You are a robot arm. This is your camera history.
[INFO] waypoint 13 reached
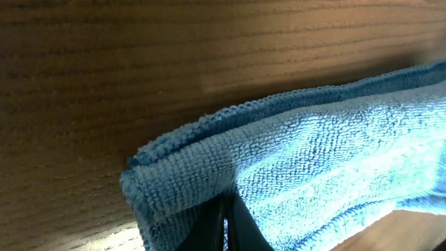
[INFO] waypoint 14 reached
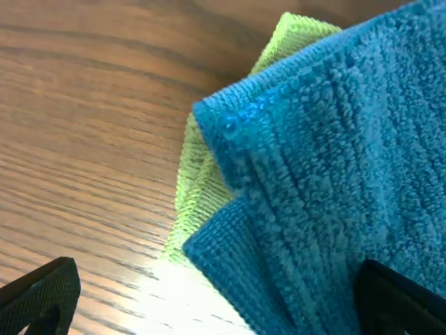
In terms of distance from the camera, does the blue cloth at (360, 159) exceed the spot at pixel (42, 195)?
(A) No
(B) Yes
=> (A)
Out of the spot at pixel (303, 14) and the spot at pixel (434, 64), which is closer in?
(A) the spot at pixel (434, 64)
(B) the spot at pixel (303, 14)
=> (A)
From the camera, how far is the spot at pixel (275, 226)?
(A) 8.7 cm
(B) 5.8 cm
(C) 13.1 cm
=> (A)
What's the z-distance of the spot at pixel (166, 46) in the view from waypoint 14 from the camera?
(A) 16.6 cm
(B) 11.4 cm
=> (A)
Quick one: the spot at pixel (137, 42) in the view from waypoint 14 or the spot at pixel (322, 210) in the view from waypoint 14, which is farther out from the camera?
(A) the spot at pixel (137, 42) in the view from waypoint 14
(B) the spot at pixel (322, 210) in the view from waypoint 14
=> (A)
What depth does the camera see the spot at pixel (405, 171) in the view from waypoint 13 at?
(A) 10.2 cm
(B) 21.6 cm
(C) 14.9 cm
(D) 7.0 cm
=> (C)
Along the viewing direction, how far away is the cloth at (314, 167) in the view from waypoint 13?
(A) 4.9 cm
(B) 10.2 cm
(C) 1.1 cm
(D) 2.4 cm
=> (B)
